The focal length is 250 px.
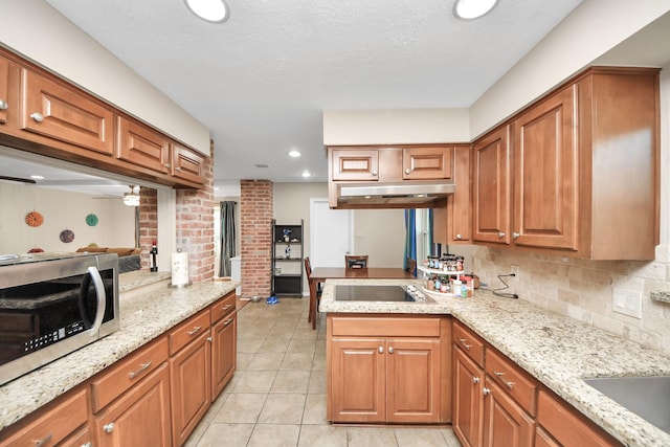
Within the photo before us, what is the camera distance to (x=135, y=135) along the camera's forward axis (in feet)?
5.29

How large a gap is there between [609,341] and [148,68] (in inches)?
111

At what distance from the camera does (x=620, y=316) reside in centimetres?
123

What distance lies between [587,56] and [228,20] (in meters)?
1.59

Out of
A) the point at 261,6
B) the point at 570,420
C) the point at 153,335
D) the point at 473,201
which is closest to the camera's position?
the point at 570,420

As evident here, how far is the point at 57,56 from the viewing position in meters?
1.13

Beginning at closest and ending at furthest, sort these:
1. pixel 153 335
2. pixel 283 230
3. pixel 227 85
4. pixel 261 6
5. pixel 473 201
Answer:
pixel 261 6, pixel 153 335, pixel 227 85, pixel 473 201, pixel 283 230

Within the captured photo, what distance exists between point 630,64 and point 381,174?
1.37 m

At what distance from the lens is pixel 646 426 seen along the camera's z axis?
27.4 inches

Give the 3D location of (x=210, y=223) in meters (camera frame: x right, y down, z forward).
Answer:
(-1.28, 0.00, 2.63)

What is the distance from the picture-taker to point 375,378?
1747 millimetres

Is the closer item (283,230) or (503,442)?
(503,442)

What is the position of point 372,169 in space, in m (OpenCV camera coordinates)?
(0.31, -0.45, 2.09)

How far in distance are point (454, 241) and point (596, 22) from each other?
1429 mm

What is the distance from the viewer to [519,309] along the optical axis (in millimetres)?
1633

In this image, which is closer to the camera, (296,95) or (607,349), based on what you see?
(607,349)

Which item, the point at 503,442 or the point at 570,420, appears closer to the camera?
the point at 570,420

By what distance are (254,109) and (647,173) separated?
2.32 m

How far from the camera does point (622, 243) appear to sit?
1.11 metres

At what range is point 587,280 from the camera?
4.53ft

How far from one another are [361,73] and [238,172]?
3253 mm

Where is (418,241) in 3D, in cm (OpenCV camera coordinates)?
(142, 30, 433)

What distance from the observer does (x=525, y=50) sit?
1.39 meters
